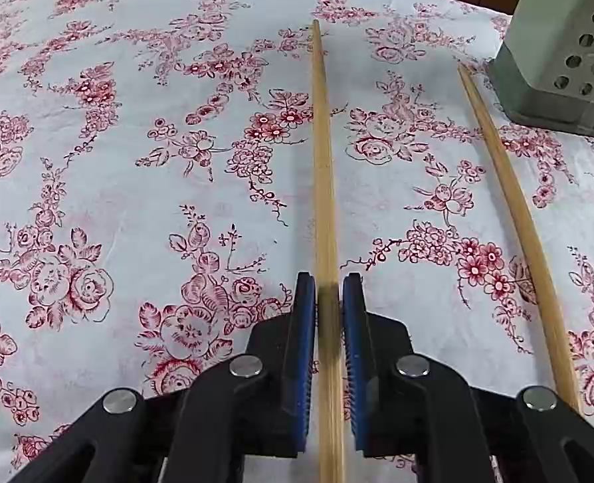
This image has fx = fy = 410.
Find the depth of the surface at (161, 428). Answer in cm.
Its depth is about 7.3 centimetres.

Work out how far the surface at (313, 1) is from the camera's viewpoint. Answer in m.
0.229 metres, roughly.

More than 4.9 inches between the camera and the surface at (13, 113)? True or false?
True

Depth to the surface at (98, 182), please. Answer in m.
The surface at (98, 182) sits about 0.148 metres away.

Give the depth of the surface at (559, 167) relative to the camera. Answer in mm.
Its depth is about 173 millimetres.

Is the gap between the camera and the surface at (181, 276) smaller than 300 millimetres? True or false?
True

